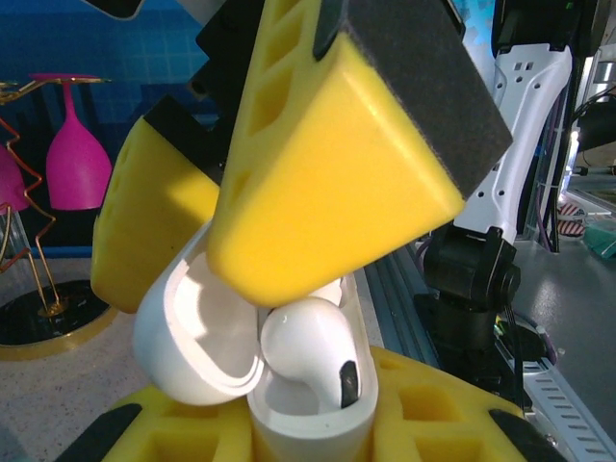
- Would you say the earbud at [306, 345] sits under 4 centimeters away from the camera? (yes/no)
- No.
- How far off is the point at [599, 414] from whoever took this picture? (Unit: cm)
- 35.3 centimeters.
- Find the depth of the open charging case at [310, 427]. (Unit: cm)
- 5.2 centimeters.
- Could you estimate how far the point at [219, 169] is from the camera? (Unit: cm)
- 14.1 centimeters.
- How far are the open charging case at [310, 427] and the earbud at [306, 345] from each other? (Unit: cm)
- 1.1 centimeters.
